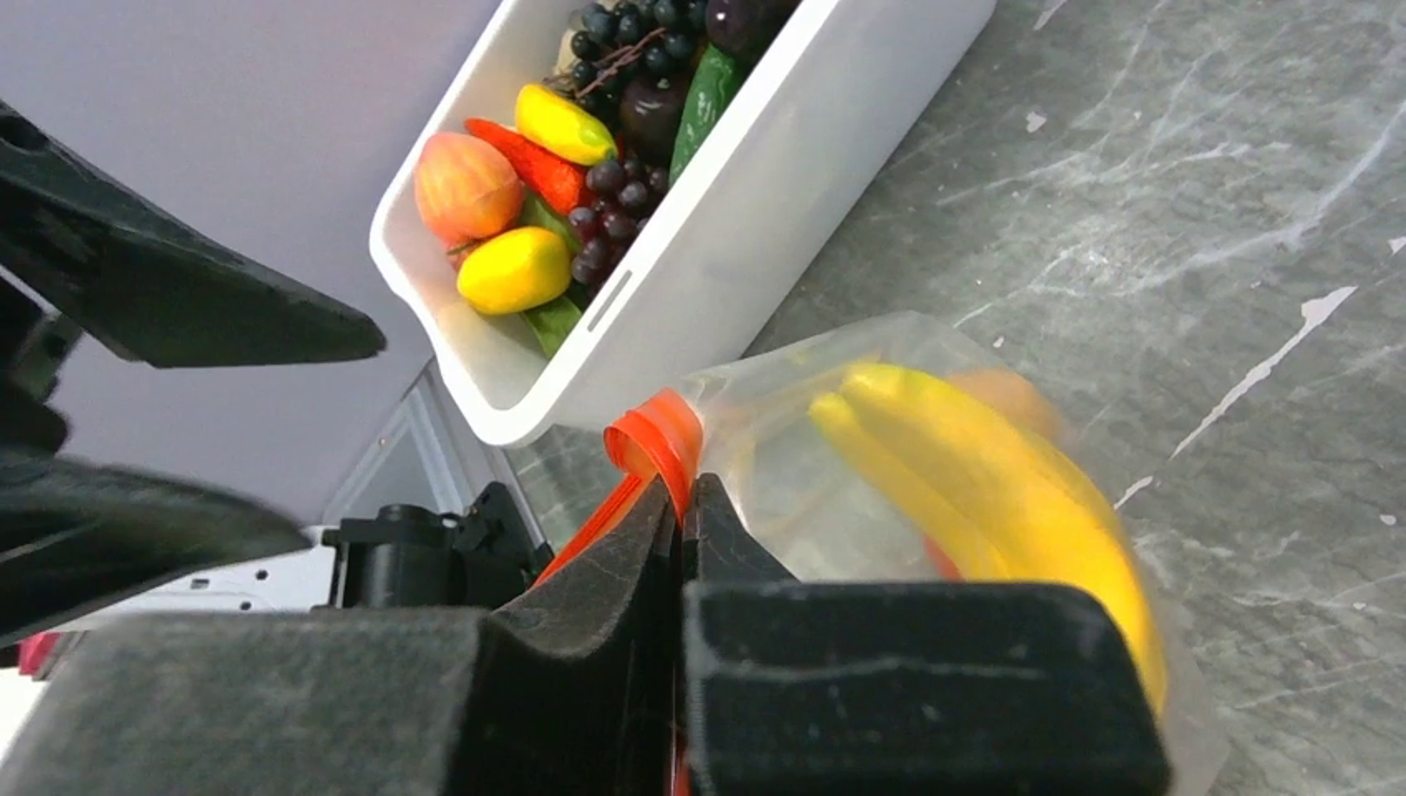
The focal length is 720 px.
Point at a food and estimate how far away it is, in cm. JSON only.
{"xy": [466, 178], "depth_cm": 48.8}
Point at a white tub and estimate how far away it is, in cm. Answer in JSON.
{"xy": [856, 65], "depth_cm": 37.8}
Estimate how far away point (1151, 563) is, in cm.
31.9
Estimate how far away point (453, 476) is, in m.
0.652
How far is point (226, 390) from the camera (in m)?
0.645
